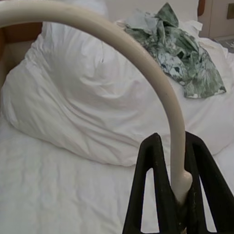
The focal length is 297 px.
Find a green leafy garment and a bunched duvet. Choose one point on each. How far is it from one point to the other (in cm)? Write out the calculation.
Green leafy garment: pixel (180, 51), depth ≈ 96.5 cm
Bunched duvet: pixel (90, 102), depth ≈ 100.5 cm
Difference across the image ≈ 33.8 cm
Depth difference = 100.5 − 96.5 = 4.0 cm
Total distance = √(difference across the image² + depth difference²) = √(33.8² + 4.0²) = 34.0 cm
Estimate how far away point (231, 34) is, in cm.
189.8
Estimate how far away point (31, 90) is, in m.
1.121
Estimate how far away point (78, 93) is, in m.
1.004
